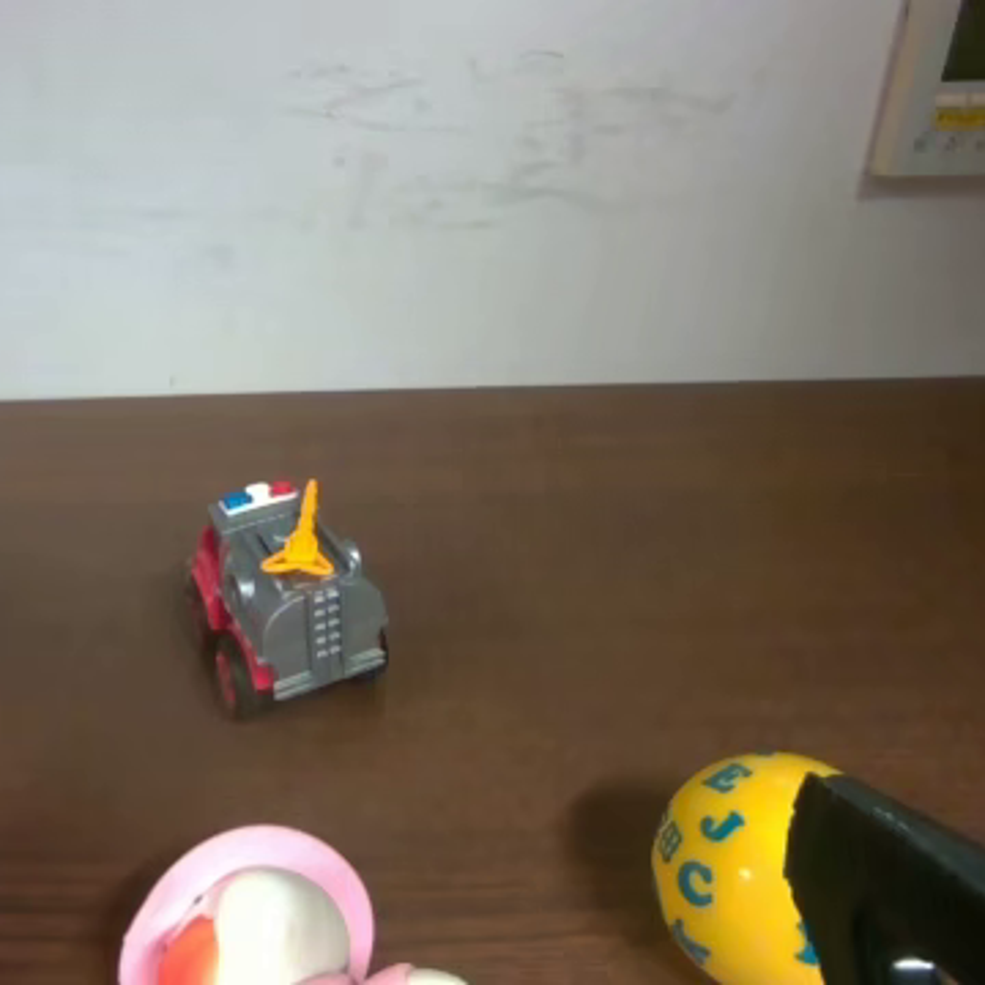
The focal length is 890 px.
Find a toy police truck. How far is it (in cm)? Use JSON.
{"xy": [288, 603], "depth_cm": 31.1}
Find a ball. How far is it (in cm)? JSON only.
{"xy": [731, 917], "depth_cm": 22.4}
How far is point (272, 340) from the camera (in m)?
0.614
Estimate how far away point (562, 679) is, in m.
0.366
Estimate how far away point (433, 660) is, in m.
0.379
